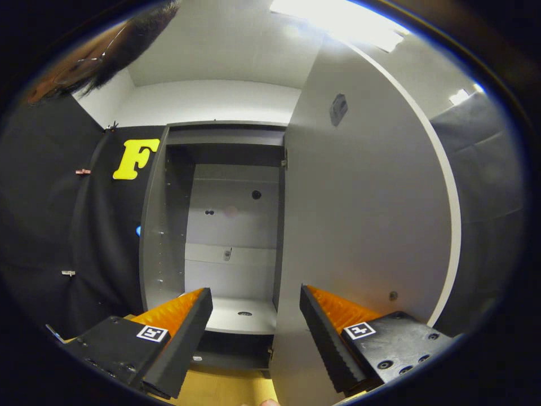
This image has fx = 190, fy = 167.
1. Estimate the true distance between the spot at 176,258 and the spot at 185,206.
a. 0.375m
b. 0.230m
b. 0.230m
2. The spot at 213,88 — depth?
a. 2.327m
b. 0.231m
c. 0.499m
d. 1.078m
d. 1.078m
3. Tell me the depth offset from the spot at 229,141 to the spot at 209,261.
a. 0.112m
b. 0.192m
b. 0.192m
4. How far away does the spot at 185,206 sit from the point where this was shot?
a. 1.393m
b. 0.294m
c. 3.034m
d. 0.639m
d. 0.639m
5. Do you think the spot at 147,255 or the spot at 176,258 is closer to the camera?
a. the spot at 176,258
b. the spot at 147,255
b. the spot at 147,255
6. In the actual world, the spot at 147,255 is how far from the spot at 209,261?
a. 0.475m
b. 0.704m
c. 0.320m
c. 0.320m
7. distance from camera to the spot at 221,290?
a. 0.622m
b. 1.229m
a. 0.622m
